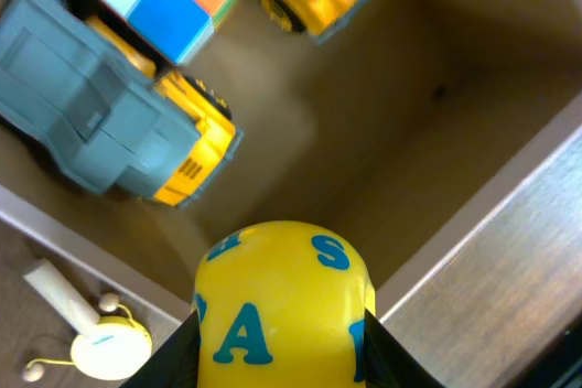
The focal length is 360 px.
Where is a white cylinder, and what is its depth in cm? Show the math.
Position in the image: (44, 277)
Edges: (34, 268), (93, 326)
Apparent size = sqrt((93 - 34)^2 + (326 - 268)^2) = 83 px
Real size ≈ 5.2 cm
Depth = focal length * real size / apparent size = 360 * 5.2 / 83 = 22.6 cm
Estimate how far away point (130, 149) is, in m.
0.135
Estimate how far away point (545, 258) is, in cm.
28.3
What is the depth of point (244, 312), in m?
0.073
